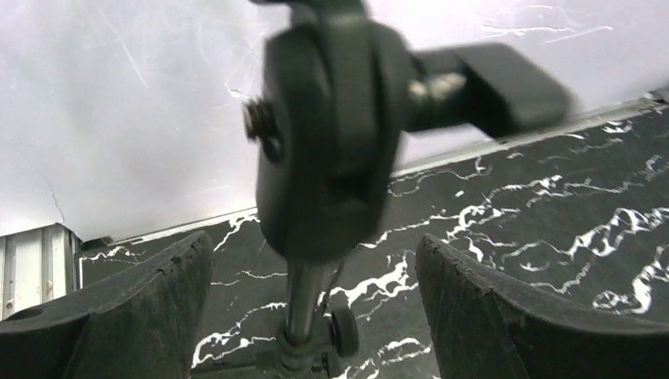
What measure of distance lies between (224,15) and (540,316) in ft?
0.691

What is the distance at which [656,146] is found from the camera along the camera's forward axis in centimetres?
45.5

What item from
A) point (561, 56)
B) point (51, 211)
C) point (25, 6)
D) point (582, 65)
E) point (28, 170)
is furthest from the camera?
point (582, 65)

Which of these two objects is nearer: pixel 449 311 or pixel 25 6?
pixel 449 311

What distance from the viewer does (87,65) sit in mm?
211

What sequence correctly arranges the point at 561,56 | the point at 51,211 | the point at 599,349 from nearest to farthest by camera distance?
the point at 599,349 → the point at 51,211 → the point at 561,56

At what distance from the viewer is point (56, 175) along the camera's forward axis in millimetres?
273

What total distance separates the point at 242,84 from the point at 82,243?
0.743ft

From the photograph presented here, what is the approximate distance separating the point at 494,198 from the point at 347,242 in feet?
1.223

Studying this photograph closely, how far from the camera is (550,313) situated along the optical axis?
76 mm

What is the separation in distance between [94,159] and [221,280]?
0.446 feet

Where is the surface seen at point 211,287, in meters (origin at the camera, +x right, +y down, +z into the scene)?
(-0.103, 0.083, 0.327)

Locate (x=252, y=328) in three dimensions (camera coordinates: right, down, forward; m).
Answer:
(-0.066, 0.112, 0.314)

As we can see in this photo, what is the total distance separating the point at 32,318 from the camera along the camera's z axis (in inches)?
2.68

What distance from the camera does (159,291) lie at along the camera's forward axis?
99 mm

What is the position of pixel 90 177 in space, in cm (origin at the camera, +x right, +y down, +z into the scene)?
(-18.1, -0.9, 28.5)

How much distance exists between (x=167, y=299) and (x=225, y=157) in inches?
8.71

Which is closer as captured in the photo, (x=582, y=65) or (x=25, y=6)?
(x=25, y=6)

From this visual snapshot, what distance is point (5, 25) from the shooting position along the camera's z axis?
180mm

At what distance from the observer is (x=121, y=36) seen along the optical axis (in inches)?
8.08

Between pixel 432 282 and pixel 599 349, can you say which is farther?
pixel 432 282

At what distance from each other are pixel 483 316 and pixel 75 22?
0.221 metres

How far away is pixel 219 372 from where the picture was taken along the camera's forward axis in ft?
0.959
